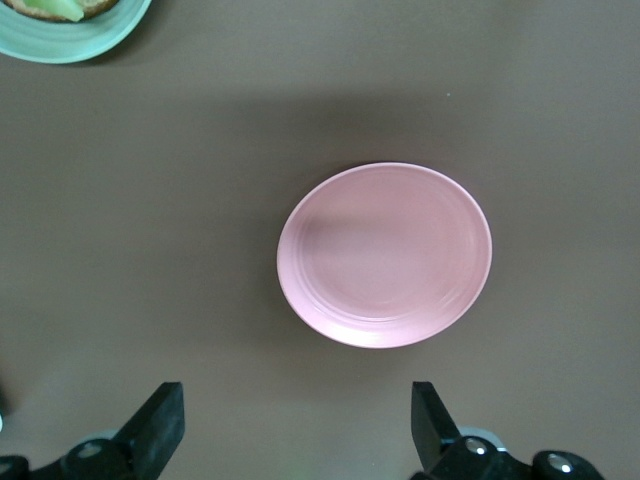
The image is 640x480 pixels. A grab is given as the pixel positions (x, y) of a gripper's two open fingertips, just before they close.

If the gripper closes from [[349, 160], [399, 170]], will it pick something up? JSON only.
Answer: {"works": false, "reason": "too_narrow"}

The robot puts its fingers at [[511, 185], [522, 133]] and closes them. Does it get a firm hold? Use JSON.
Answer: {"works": false, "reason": "misses"}

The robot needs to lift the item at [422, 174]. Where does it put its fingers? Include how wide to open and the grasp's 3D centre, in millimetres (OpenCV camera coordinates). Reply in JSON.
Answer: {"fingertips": [[386, 195], [393, 143]], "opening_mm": 47, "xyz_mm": [58, -65, 338]}

